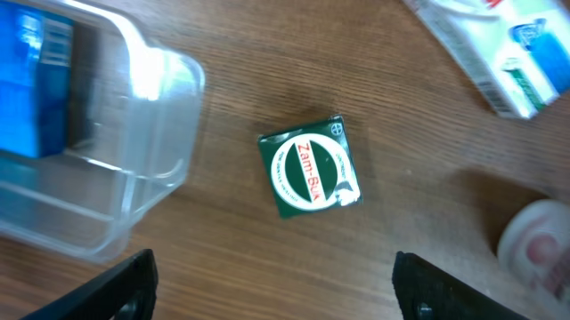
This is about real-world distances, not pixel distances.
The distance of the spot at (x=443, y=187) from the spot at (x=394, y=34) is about 118 millimeters.
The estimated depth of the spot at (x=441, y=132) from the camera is 210 millimeters.
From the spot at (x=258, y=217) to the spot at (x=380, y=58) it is 155 millimeters.
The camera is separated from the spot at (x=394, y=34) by 201 millimeters.
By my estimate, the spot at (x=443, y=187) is 218 millimeters from the camera.
